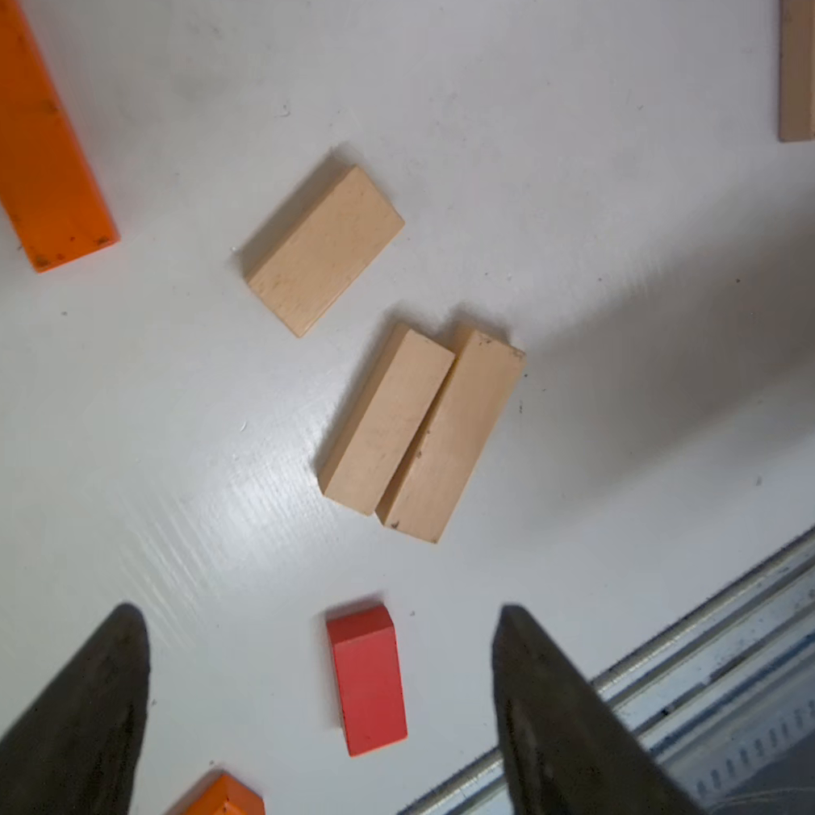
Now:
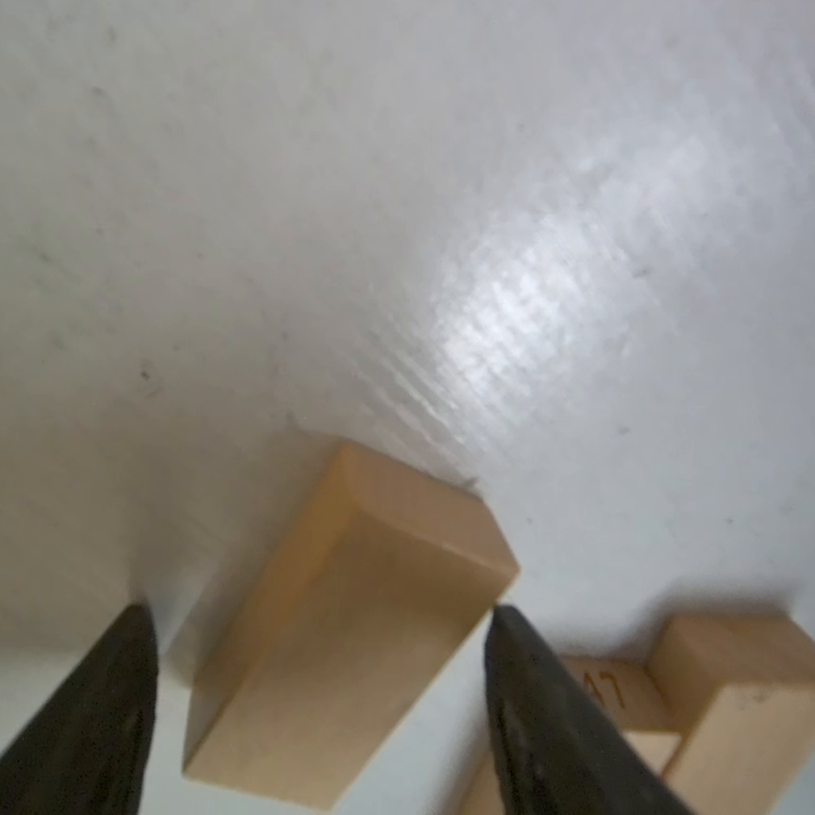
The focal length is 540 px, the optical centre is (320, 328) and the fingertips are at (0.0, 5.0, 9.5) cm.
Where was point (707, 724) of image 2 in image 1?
[467, 349]
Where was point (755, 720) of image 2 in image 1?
[486, 352]
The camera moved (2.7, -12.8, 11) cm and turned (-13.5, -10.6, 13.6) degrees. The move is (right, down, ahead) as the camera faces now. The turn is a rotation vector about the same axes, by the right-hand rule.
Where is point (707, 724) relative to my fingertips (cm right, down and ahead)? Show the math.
Same point in image 1: (467, 349)
Lens distortion: small
With the camera's turn undone = (467, 349) rotated by (13.5, 10.6, -13.6) degrees = (572, 166)
Shift in y = 166 - 724 = -558 px
Pixels from centre = 166 - 328 = -162 px
Depth = (focal length × move down - pixels from centre × move ahead) / shift = (540 × (-12.8) - (-162) × 11) / (-558) = (-6912 - (-1782)) / (-558) = -5130 / (-558) = 9.2 cm
Right of the camera ≈ 6.6 cm
Down from the camera ≈ 6.3 cm
From the fingertips = (right, down, depth) - fingertips = (6.6, 6.3, 9.2) - (0.0, 5.0, 9.5) = (6.6, 1.3, -0.3) cm
Would the fingertips close on that exact spot? no
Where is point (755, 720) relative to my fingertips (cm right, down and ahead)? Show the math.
Same point in image 1: (486, 352)
Lens distortion: small
With the camera's turn undone = (486, 352) rotated by (13.5, 10.6, -13.6) degrees = (594, 164)
Shift in y = 164 - 720 = -556 px
Pixels from centre = 164 - 328 = -164 px
Depth = (focal length × move down - pixels from centre × move ahead) / shift = (540 × (-12.8) - (-164) × 11) / (-556) = (-6912 - (-1804)) / (-556) = -5108 / (-556) = 9.2 cm
Right of the camera ≈ 7.4 cm
Down from the camera ≈ 6.3 cm
From the fingertips = (right, down, depth) - fingertips = (7.4, 6.3, 9.2) - (0.0, 5.0, 9.5) = (7.4, 1.3, -0.3) cm
Would the fingertips close on that exact spot? no
